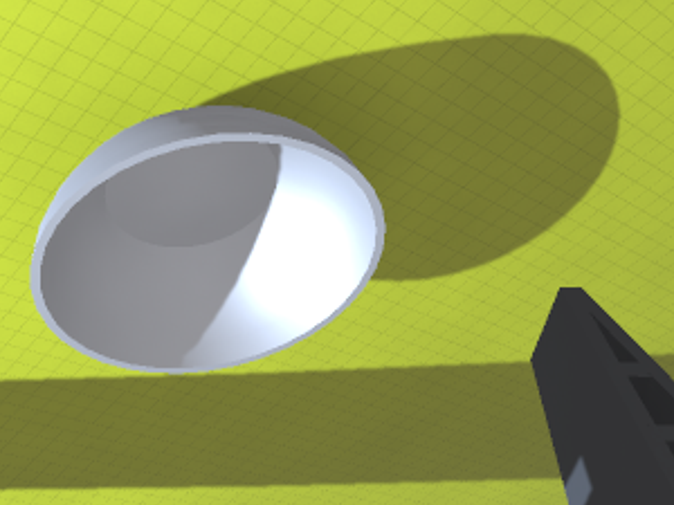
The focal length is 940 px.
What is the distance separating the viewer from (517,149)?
1.180ft

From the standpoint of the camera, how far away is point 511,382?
1.601 ft

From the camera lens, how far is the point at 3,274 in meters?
0.336

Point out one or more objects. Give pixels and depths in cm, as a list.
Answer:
- bowl (205, 241): 34.5 cm

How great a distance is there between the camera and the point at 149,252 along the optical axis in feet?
1.111

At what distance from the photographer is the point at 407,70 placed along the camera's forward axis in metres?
0.315

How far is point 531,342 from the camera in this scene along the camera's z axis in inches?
18.28
